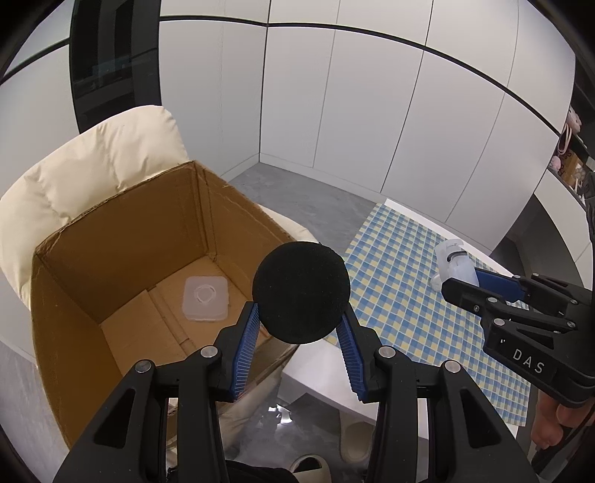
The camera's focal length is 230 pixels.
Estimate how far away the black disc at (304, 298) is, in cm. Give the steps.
Physical size ≈ 5.4 cm
Edge pixels: (286, 243), (318, 339)
Apparent size = √((318 − 286)² + (339 − 243)²) = 101 px
Depth = focal length × physical size ÷ apparent size = 230 × 5.4 ÷ 101 = 12.3 cm
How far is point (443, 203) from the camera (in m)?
1.162
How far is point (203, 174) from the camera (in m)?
0.304
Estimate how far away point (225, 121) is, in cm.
109.5
